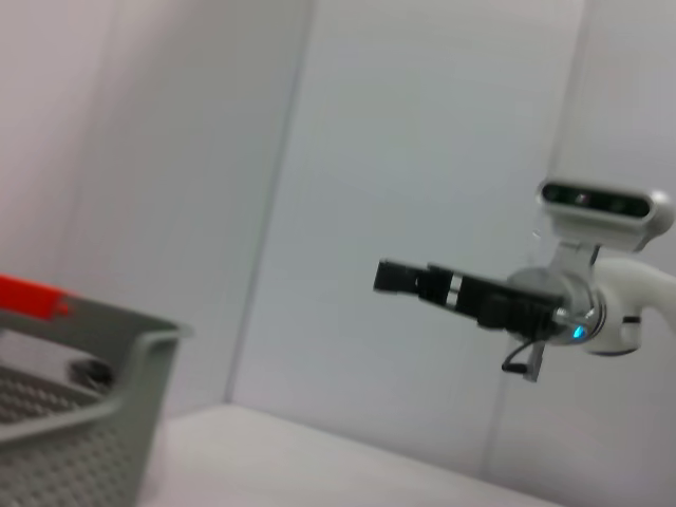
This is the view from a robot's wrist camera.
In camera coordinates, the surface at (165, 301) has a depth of 31 in.
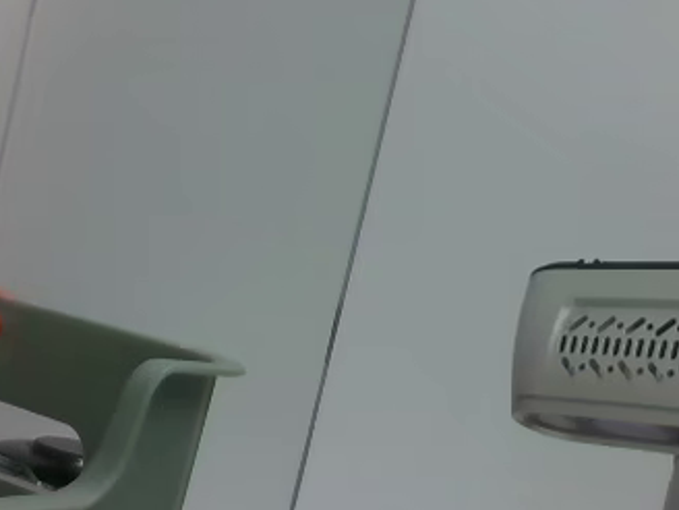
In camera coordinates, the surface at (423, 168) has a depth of 37 in.
